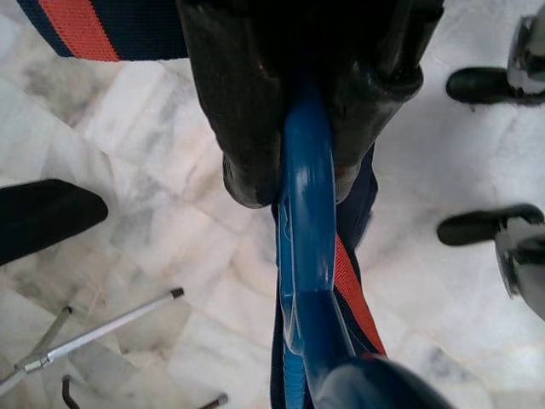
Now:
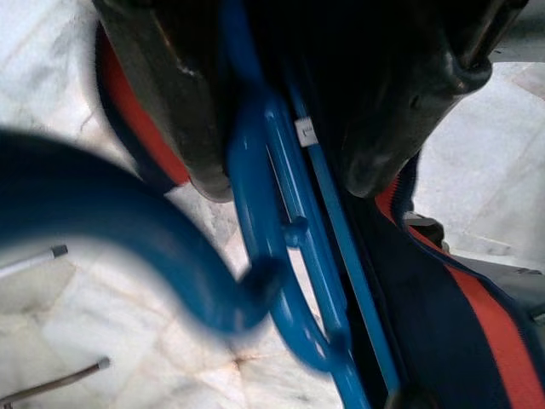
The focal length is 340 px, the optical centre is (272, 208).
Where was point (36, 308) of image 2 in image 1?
[161, 346]
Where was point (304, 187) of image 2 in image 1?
moved
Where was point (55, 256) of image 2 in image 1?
[174, 297]
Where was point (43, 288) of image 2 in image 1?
[166, 327]
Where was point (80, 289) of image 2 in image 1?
[197, 327]
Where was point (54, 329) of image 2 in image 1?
[177, 365]
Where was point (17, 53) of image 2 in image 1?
[135, 126]
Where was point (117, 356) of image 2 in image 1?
[233, 392]
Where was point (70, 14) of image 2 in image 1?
[172, 86]
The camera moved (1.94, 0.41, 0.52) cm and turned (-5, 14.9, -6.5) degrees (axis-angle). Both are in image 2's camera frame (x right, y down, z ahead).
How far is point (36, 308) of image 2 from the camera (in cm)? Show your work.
Same point in image 1: (161, 346)
Lens distortion: small
With the camera's turn undone = (161, 346) rotated by (5, -14.9, 6.5) degrees = (41, 309)
Disparity in x = 41 − 36 = 5 px, too small to triangulate
Depth by eye ≈ 93.6 cm
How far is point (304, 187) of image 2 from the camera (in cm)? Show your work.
Same point in image 1: it moved, so can't triangulate
Depth by eye ≈ 10.5 cm
